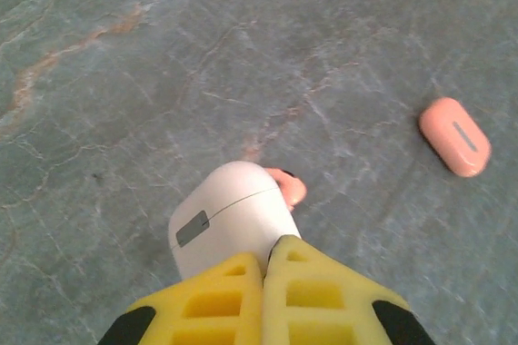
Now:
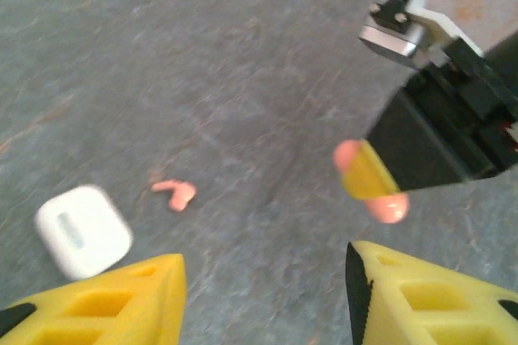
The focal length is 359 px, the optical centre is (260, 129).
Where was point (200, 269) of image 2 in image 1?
hidden
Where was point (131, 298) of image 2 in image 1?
on the gripper
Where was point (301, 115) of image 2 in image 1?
[423, 104]
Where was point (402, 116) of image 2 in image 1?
moved
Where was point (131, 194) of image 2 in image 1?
hidden
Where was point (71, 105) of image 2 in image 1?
[148, 20]
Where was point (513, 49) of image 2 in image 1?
moved
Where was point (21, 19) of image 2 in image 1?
out of view
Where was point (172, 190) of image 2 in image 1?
hidden
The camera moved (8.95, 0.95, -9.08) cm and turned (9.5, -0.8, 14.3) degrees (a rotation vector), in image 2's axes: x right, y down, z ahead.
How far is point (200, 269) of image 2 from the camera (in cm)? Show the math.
Match in image 1: hidden, so can't triangulate
Depth ≈ 25.5 cm
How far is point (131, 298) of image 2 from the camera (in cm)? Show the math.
Match in image 1: it moves with the camera, so can't triangulate
Depth ≈ 6.8 cm
